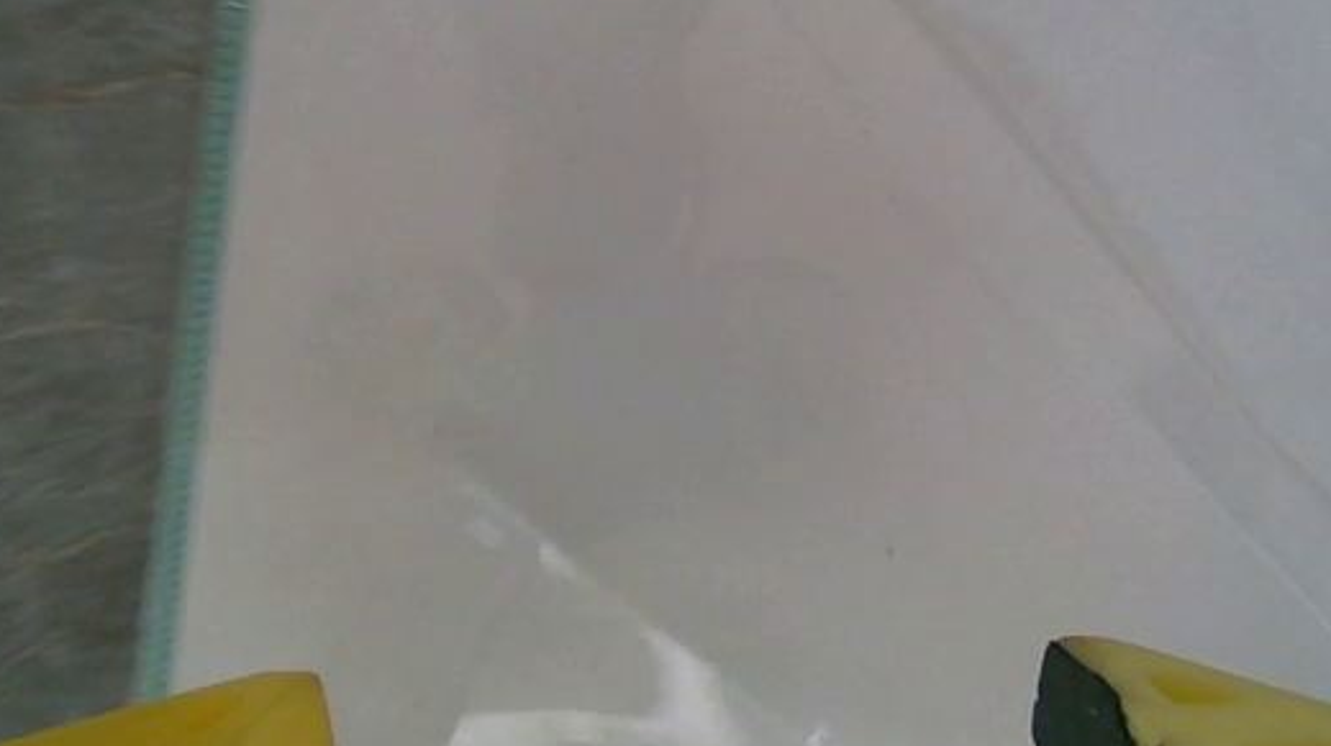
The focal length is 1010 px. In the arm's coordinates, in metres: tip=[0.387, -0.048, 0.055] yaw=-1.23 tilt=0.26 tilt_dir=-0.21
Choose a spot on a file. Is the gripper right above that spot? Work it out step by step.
File: at (757, 216)
Going straight down, the gripper lands at: (640, 516)
Offset right in the image ~ 0.015 m
Offset up in the image ~ 0.039 m
Image right, in the arm's axes = (cos(yaw), sin(yaw)) = (cos(-1.23), sin(-1.23)) = (0.334, -0.942)
Image up, in the arm's axes = (-sin(yaw), cos(yaw)) = (0.942, 0.334)
Move = offset right * image right + offset up * image up = 0.015 * (0.334, -0.942) + 0.039 * (0.942, 0.334) = (0.042, -0.001) m
New position = tip + move = (0.387, -0.048) + (0.042, -0.001) = (0.429, -0.049) m
Distance to move = sqrt(0.042**2 + (-0.001)**2) = 0.042 m
Lined up (within 0.02 m)? 0.042 >= 0.02, so no
